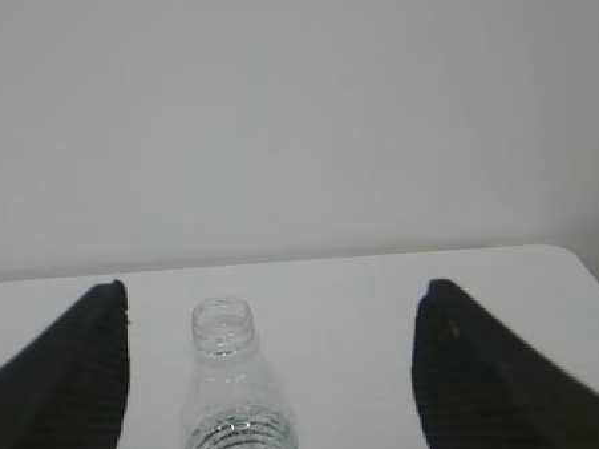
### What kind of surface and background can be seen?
There is a plain white surface, like a tabletop, with a plain grey background behind it.

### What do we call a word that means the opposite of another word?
A word that means the opposite of another is called an antonym.

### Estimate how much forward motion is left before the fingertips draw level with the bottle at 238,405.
about 14.4 cm

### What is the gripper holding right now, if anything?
The gripper doesn't seem to be holding anything, as its dark fingers are spread apart.

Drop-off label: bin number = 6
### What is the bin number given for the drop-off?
The bin number for the drop-off is 6.

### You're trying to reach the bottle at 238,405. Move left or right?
left

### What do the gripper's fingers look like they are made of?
Black plastic or rubber

